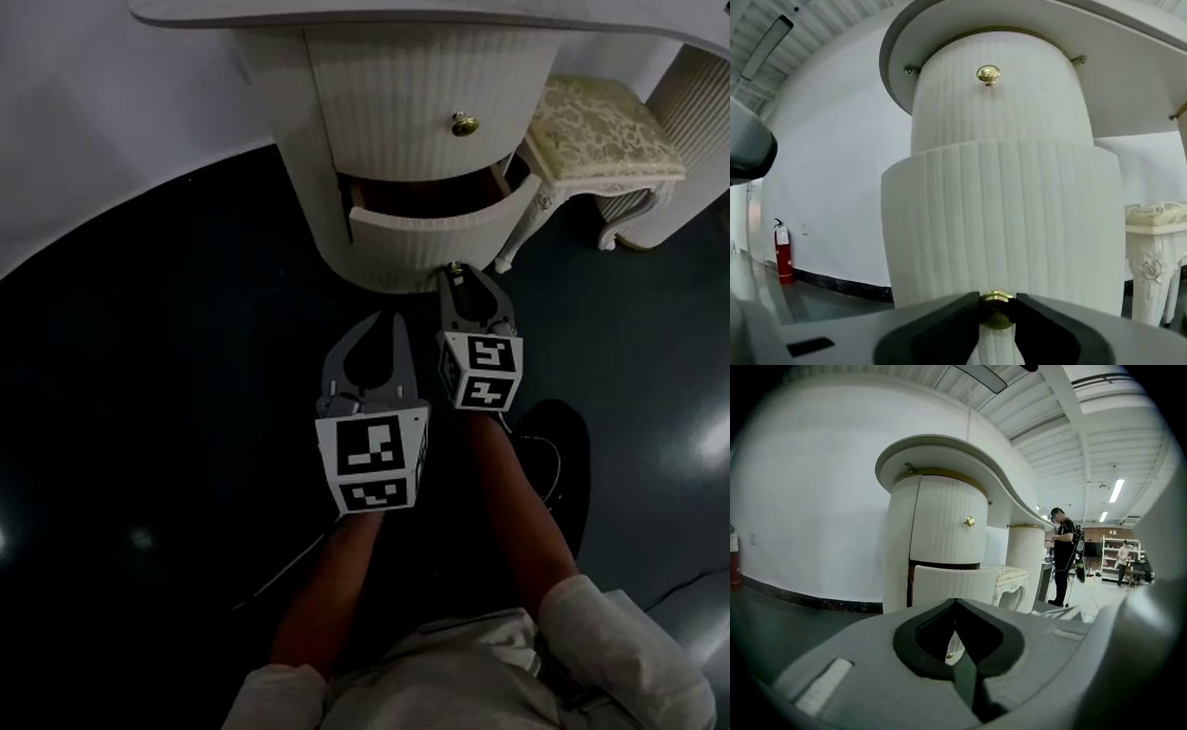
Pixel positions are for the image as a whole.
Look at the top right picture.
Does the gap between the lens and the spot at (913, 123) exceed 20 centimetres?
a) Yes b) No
a) Yes
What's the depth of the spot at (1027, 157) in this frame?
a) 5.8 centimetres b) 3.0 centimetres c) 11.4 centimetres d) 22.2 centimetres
c) 11.4 centimetres
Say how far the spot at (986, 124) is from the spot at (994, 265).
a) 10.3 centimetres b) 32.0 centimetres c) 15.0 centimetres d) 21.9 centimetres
c) 15.0 centimetres
